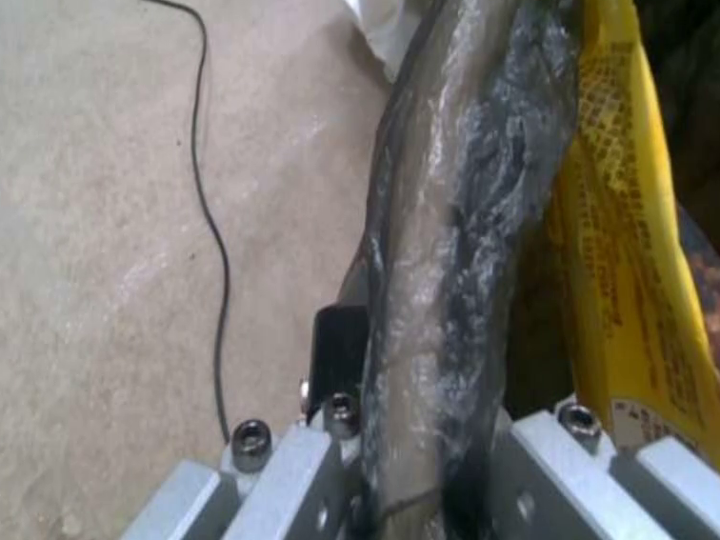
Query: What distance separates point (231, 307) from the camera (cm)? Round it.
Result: The camera is 58cm from point (231, 307).
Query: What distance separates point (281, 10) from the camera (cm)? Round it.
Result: The camera is 93cm from point (281, 10).
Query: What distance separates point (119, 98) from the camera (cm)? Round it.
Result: The camera is 79cm from point (119, 98).
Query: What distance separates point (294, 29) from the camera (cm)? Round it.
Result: The camera is 90cm from point (294, 29).
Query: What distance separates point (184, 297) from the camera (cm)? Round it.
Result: The camera is 59cm from point (184, 297).
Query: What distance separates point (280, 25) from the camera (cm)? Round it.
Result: The camera is 91cm from point (280, 25).
